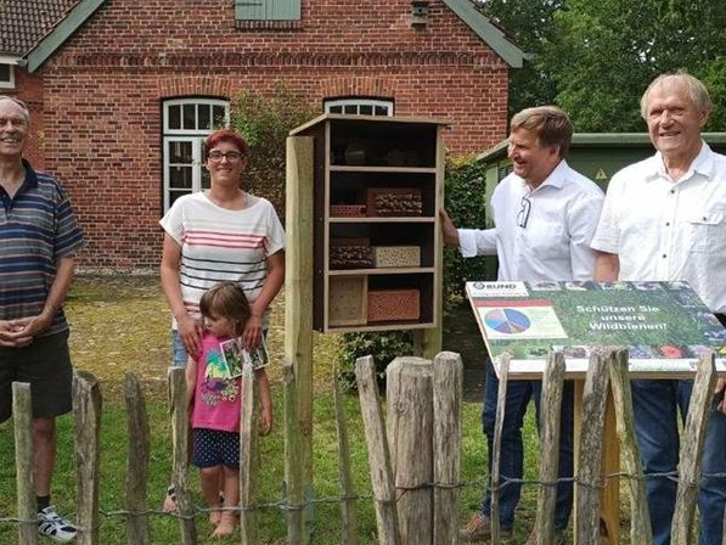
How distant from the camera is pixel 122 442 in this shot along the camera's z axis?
4.89 m

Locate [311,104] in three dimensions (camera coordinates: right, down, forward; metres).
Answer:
(-0.83, -2.72, 13.14)

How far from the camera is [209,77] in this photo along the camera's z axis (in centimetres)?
1315

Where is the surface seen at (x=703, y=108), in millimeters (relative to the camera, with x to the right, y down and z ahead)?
(1141, -551, 2823)

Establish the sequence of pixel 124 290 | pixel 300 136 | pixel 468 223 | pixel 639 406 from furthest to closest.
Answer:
pixel 124 290
pixel 468 223
pixel 300 136
pixel 639 406

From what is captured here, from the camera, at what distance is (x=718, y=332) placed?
254 cm

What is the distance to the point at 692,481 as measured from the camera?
2.26 meters

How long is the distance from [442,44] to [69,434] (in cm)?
977

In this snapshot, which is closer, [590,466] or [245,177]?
[590,466]

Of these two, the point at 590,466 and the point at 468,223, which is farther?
the point at 468,223

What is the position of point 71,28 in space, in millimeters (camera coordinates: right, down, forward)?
(-4723, -3948, 12898)

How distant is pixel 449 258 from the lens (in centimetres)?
705

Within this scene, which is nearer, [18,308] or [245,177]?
[18,308]

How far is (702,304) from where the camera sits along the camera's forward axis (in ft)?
8.72

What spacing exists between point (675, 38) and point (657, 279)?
96.6ft

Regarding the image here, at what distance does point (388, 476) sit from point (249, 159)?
35.6 ft

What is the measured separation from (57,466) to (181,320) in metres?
1.63

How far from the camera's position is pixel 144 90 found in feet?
43.1

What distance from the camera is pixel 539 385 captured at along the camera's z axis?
3448 millimetres

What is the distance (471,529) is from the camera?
3.66 meters

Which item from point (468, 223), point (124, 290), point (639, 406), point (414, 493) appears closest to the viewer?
point (414, 493)

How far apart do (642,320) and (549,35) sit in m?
40.0

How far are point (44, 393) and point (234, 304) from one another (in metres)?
0.88
